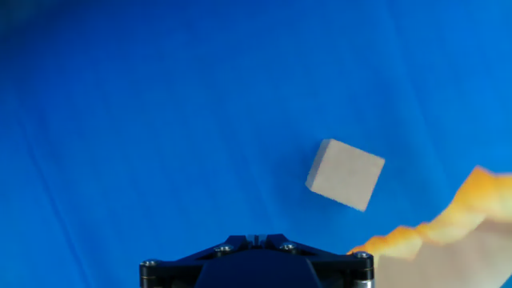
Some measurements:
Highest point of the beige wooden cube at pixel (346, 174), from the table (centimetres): 6.2
